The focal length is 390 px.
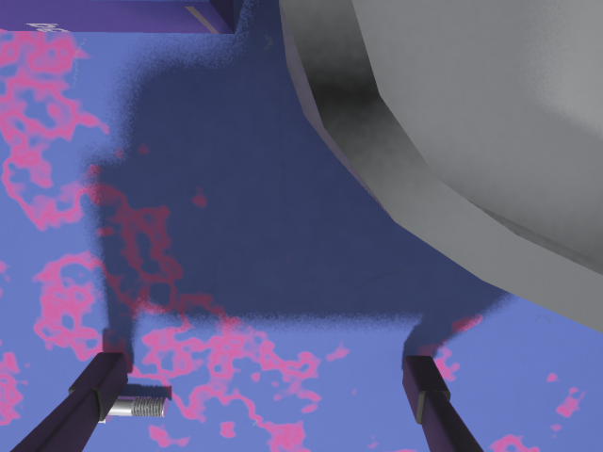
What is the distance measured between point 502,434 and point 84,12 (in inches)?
6.86

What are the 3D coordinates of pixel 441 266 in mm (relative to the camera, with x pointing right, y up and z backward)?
(43, -13, -119)

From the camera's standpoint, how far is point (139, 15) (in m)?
0.080

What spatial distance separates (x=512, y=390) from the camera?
133 millimetres

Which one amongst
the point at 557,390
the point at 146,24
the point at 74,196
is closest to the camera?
the point at 146,24

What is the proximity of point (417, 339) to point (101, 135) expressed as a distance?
0.113 m

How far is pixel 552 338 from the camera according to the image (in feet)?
0.419

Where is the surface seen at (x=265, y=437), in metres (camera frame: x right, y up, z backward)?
(-0.013, -0.074, -0.137)

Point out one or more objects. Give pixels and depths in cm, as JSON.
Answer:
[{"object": "bolt", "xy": [138, 407], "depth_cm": 12.4}]

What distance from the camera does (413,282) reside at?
121 mm

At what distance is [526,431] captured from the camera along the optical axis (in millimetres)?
138

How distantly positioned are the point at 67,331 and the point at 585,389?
17.3 centimetres

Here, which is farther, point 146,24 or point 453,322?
point 453,322

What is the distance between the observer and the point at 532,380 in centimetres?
13.2

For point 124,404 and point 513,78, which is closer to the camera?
point 513,78

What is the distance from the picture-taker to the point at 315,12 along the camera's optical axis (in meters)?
0.038

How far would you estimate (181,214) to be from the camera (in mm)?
113
